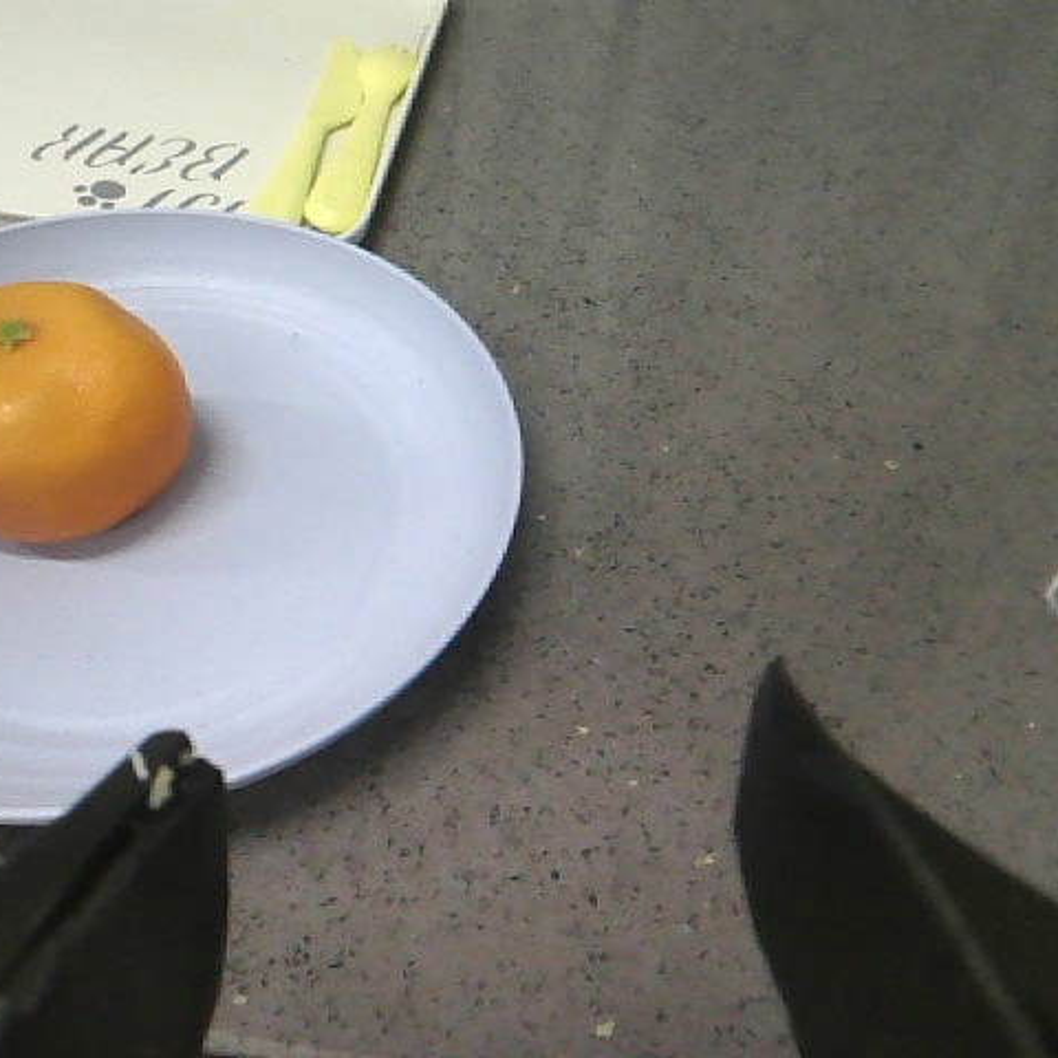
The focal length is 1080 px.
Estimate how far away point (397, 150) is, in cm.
47.1
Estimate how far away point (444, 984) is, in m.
0.24
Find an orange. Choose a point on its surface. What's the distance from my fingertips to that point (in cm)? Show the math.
Where the fingertips would meet: at (481, 801), depth ≈ 11.7 cm
Orange: at (47, 402), depth ≈ 27.9 cm
Forward = object depth - fingertip depth = 27.9 - 11.7 = 16.2 cm
Right of the fingertips ≈ -10.7 cm
Down from the fingertips ≈ -5.8 cm
Distance = √(forward² + right² + down²) = √(16.2² + (-10.7)² + (-5.8)²) = 20.3 cm
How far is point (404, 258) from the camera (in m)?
0.42
